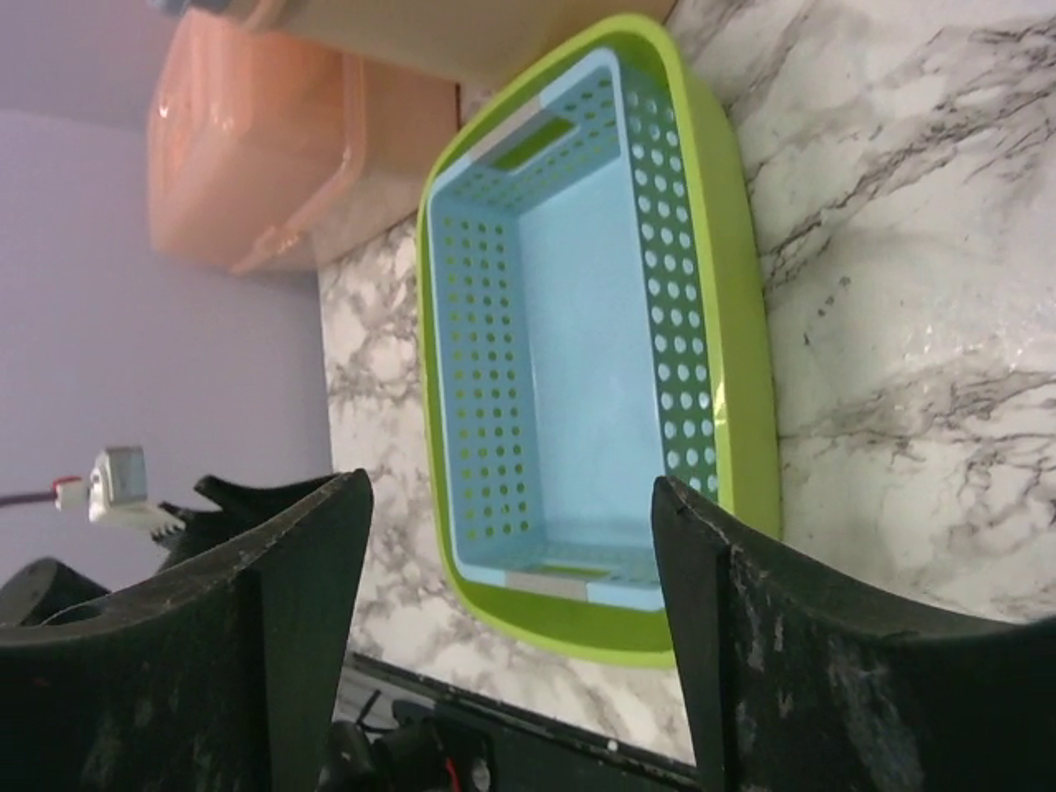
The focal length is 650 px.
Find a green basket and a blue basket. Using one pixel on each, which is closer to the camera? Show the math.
Green basket: pixel (588, 631), depth ≈ 37.9 cm
Blue basket: pixel (566, 296), depth ≈ 49.8 cm
Comparison: 37.9 < 49.8
Closer to the camera: green basket
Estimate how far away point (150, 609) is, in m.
0.07
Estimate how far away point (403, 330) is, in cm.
72.1
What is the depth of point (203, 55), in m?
0.55
